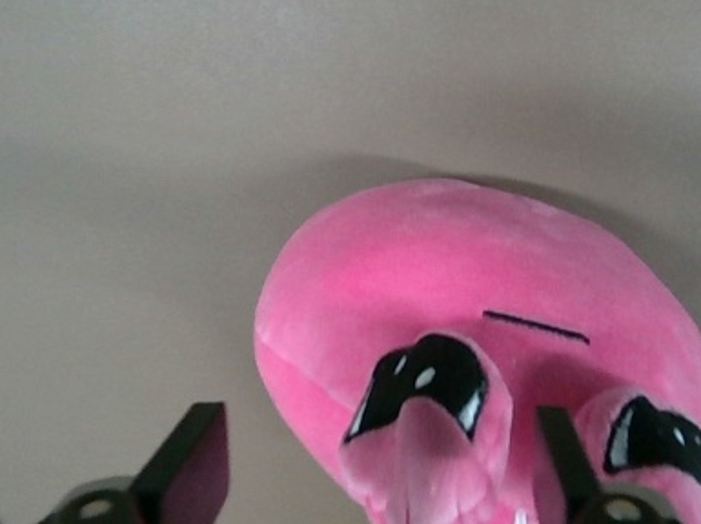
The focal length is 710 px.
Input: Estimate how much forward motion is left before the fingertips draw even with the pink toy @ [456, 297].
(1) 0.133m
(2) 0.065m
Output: 2
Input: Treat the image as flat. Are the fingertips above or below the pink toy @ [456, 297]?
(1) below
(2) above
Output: 1
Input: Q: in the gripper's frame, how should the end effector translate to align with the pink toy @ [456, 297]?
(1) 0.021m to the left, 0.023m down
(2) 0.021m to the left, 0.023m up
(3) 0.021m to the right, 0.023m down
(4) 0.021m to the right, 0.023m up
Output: 4
